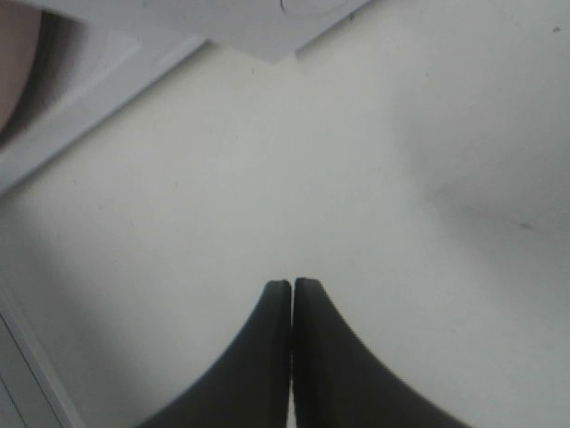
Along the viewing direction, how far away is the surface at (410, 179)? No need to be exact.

around 0.21 m

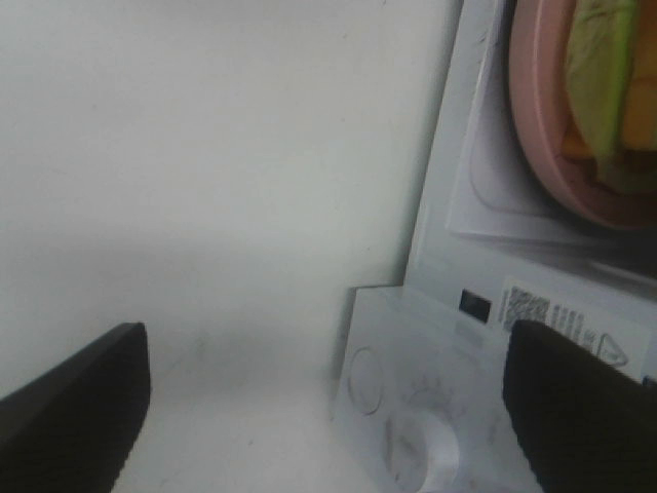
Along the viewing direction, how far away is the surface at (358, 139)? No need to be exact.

around 0.32 m

